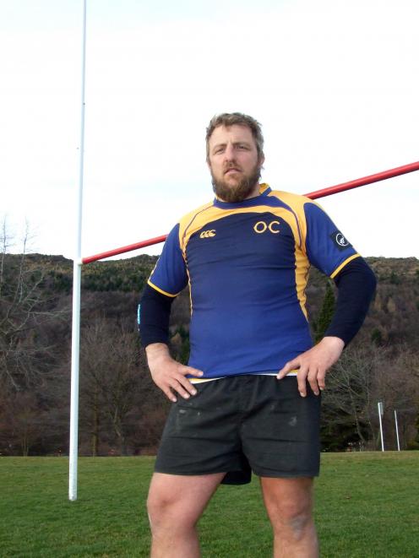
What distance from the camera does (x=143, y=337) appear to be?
264 cm

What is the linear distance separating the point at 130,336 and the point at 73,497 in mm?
31816

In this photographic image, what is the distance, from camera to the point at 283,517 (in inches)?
86.4

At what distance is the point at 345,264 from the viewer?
7.74 ft

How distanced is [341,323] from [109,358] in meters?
34.7

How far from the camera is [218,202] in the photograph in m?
2.58

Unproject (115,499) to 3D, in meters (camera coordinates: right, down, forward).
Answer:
(-1.15, 2.70, 8.17)

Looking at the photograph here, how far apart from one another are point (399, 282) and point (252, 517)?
4922 cm

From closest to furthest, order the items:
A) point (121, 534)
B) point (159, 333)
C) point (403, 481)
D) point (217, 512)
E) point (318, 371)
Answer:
point (318, 371) → point (159, 333) → point (121, 534) → point (217, 512) → point (403, 481)

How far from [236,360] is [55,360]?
39.3 meters

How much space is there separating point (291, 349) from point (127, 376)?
3384 centimetres

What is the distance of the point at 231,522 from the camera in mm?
6340

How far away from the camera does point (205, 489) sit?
2258 millimetres

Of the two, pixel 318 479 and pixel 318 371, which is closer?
pixel 318 371

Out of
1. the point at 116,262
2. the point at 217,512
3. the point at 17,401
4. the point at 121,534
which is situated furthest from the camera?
the point at 116,262

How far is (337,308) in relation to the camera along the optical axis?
2.32m

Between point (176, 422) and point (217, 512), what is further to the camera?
point (217, 512)

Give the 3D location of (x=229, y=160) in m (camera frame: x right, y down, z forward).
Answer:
(0.07, -0.44, 2.46)

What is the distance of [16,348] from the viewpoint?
1132 inches

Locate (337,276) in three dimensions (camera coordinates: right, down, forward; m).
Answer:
(0.46, -0.01, 2.38)

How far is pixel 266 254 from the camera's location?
7.73 feet

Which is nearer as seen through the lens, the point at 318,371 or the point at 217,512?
the point at 318,371

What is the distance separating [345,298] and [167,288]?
0.73m
